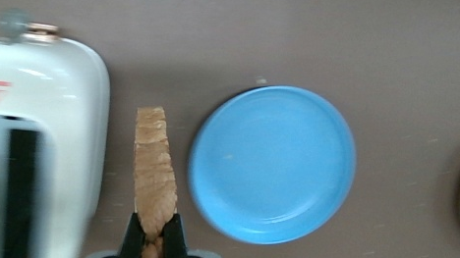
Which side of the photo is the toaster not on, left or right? right
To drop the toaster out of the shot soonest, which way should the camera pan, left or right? right
